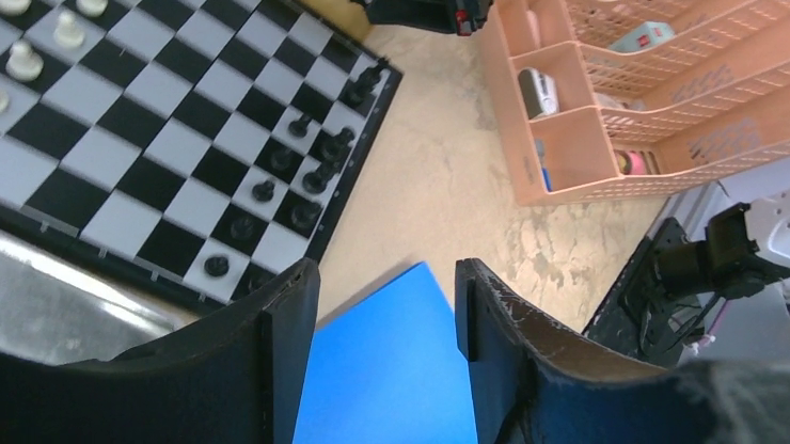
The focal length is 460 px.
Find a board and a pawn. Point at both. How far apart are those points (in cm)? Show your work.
Board: pixel (115, 167), depth ≈ 29.2 cm
Pawn: pixel (25, 62), depth ≈ 27.8 cm
Difference across the image ≈ 7.9 cm
Depth difference = 29.2 − 27.8 = 1.4 cm
Straight-line distance = √(difference across the image² + depth difference²) = √(7.9² + 1.4²) = 8.0 cm
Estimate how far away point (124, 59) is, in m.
0.316
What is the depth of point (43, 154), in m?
0.273
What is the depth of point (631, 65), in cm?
59.8
